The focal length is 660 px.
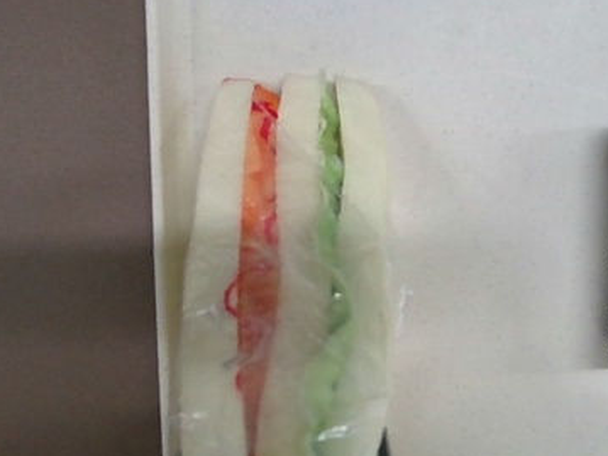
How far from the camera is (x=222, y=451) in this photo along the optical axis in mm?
133

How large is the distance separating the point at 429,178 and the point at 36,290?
0.134m

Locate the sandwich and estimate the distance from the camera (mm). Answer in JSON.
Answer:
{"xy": [283, 356], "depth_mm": 138}

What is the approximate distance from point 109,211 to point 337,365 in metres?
0.113

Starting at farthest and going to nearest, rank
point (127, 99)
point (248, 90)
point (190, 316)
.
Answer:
1. point (127, 99)
2. point (248, 90)
3. point (190, 316)

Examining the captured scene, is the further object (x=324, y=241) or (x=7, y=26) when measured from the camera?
(x=7, y=26)

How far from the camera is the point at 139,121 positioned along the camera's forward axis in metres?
0.217

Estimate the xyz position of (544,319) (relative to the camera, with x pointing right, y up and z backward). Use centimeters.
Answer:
(7.8, -3.0, -20.6)

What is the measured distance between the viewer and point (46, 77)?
219mm

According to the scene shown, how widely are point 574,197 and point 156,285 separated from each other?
0.136 m

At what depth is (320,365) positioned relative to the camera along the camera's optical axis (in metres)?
0.138

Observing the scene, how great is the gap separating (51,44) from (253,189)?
100mm

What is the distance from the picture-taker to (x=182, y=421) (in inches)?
5.38

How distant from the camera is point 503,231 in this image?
205 millimetres

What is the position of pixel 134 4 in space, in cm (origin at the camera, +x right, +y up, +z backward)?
(-5.2, 7.0, -21.4)

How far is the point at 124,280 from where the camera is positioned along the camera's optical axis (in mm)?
223

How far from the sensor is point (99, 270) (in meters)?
0.223

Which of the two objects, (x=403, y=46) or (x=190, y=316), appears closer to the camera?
(x=190, y=316)
